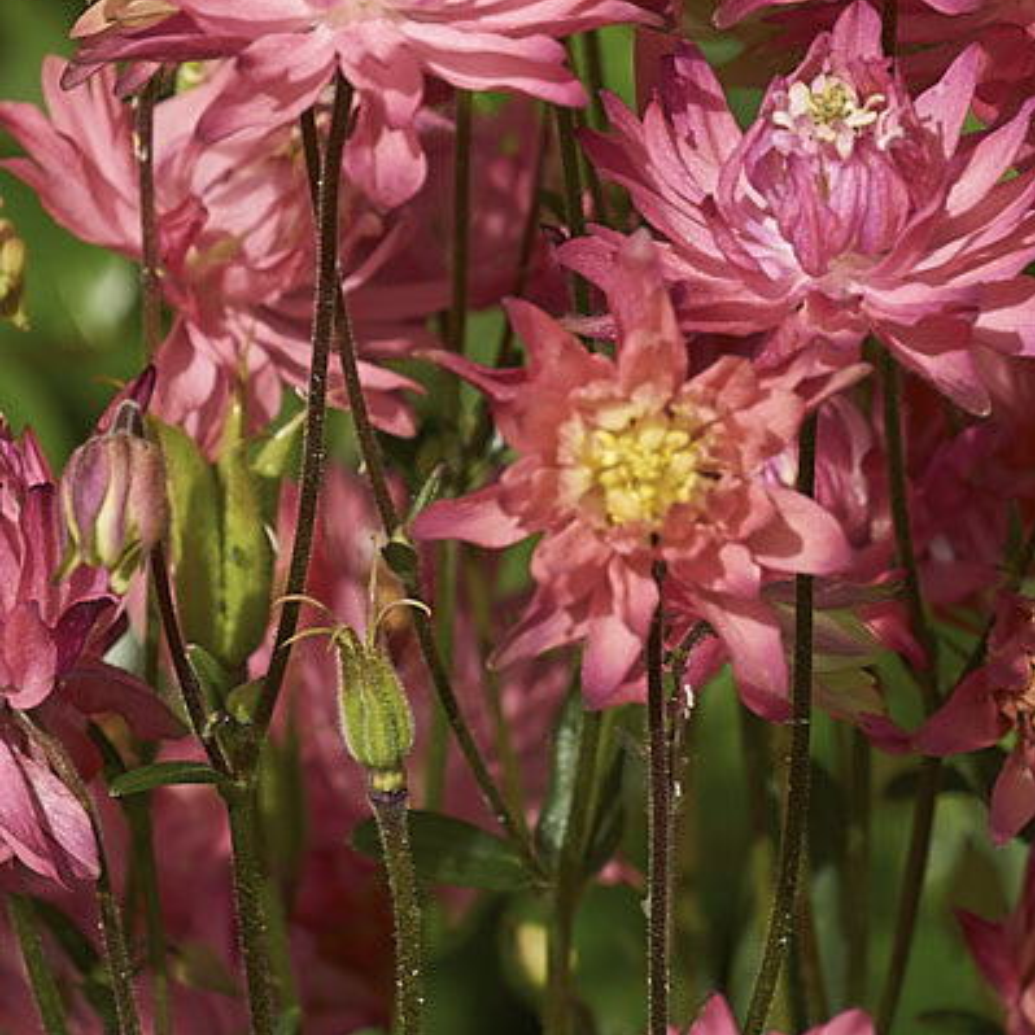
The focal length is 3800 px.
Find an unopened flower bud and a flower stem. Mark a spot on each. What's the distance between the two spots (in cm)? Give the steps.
Unopened flower bud: at (115, 496), depth ~ 37.7 cm
Flower stem: at (315, 418), depth ~ 37.9 cm
Gap across the image ~ 2.1 cm
Depth gap = 37.9 - 37.7 = 0.2 cm
Straight-line distance = sqrt(gap across the image**2 + depth gap**2) = sqrt(2.1**2 + 0.2**2) = 2.1 cm
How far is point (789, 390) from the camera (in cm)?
35.9
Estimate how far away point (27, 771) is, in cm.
37.6
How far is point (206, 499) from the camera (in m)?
0.417
